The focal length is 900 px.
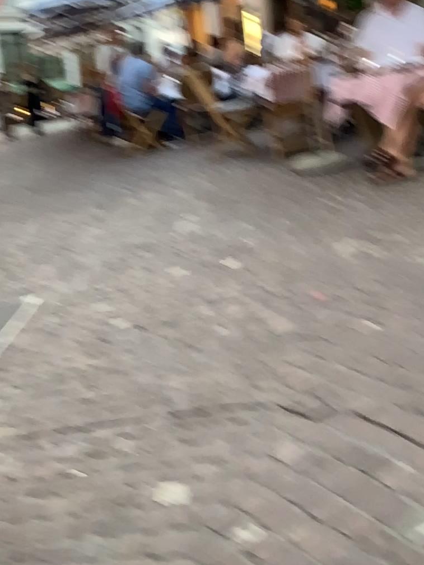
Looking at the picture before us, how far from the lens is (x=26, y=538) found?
2.61 metres

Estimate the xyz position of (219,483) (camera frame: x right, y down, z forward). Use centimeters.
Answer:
(2, 58, 271)

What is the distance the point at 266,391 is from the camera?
10.6ft

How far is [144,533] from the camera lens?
8.31 ft

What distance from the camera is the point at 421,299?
12.7 feet

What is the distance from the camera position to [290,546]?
236cm

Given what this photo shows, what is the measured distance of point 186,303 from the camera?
14.3 feet

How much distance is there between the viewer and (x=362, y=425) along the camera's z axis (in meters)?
2.88

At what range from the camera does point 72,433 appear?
10.5 feet

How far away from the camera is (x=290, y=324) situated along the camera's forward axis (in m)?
3.84
